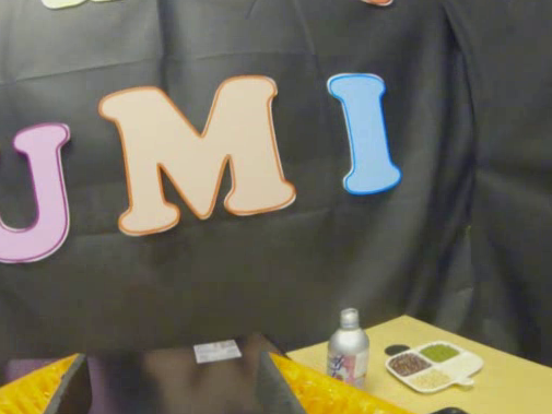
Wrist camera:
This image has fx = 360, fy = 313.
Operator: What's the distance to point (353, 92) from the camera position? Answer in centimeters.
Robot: 79.8 centimeters.
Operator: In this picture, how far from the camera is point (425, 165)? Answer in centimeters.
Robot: 86.2 centimeters.
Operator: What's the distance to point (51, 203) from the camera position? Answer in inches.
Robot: 23.9 inches.
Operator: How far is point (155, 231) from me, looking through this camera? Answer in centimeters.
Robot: 66.7 centimeters.
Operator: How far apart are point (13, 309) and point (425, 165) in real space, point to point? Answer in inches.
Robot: 41.4 inches.
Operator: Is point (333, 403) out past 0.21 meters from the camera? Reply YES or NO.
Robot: NO.
